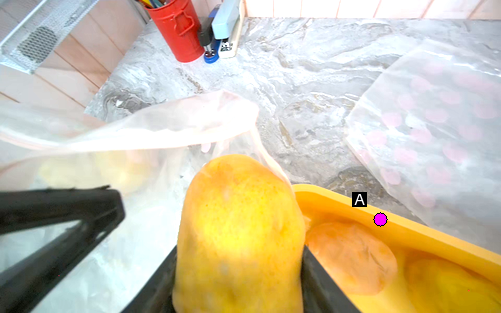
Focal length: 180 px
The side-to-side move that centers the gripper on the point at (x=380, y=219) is thirteen centimetres to the right.
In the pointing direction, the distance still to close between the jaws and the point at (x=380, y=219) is six centimetres.
